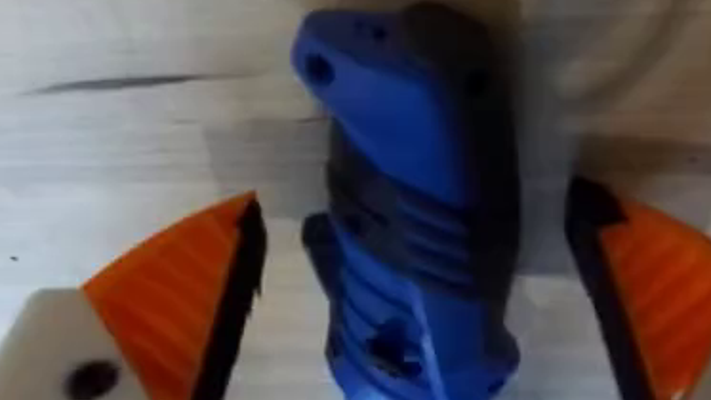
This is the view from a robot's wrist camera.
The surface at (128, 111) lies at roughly 21.1 cm from the camera.
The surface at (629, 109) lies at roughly 17.9 cm from the camera.
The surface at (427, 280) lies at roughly 17.5 cm from the camera.
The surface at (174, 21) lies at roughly 19.2 cm from the camera.
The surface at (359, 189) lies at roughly 19.1 cm from the camera.
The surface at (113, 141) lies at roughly 21.9 cm from the camera.
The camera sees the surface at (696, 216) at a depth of 19.4 cm.
